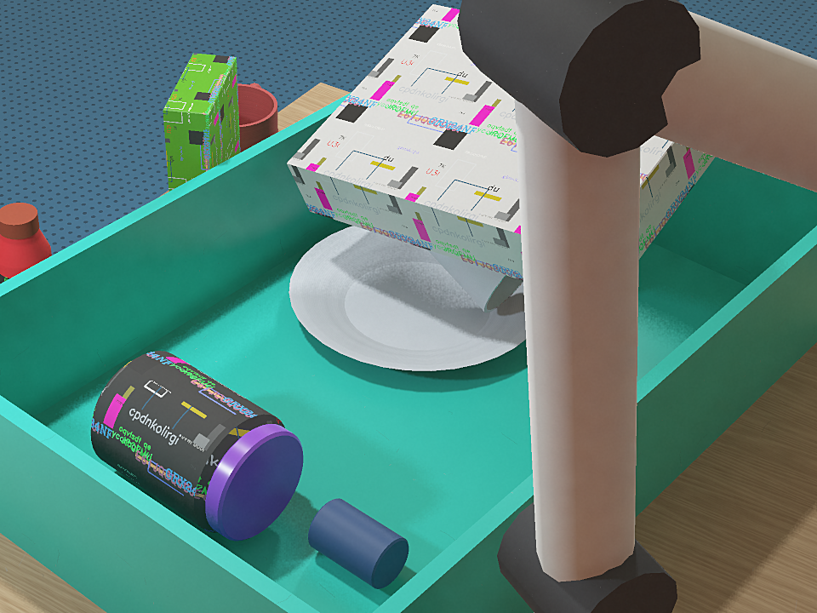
Of the plate at pixel (x=397, y=306) and the jar at pixel (x=197, y=445), the one in front from the camera's view is the jar.
In terms of distance to the camera, between the cylinder at pixel (x=358, y=543) and point (x=779, y=19) the larger belongs to point (x=779, y=19).
In this image, the depth of point (x=117, y=405) is roughly 1.045 metres.
Of the pair point (x=668, y=402) and point (x=713, y=151), the one farther out is point (x=668, y=402).
The camera depth at point (x=327, y=121) is 1.239 metres.
From the plate at pixel (x=397, y=306) to the cylinder at pixel (x=358, y=543) it is 0.297 metres.
From where the picture was taken, point (x=642, y=234) is about 1.104 metres away.
Measured point to point, the jar at pixel (x=197, y=445) and point (x=642, y=234) are 0.347 metres apart.
